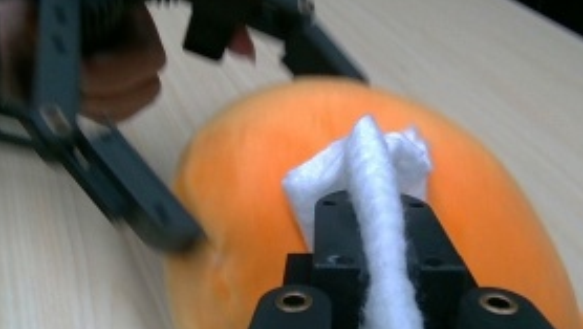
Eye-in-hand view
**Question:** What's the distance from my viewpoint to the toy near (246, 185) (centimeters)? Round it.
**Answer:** 12

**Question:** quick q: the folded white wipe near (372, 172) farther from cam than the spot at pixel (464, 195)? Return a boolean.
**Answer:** false

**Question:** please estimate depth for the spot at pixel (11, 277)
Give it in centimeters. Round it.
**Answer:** 22

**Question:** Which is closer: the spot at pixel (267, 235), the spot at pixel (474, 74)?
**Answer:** spot at pixel (267, 235)

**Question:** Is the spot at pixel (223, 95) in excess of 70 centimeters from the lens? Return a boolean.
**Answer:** false

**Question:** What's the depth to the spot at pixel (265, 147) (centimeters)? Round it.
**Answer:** 12

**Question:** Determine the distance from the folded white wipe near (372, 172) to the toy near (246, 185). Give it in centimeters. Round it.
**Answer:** 4

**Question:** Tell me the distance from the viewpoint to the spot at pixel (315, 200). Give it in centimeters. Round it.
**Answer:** 11

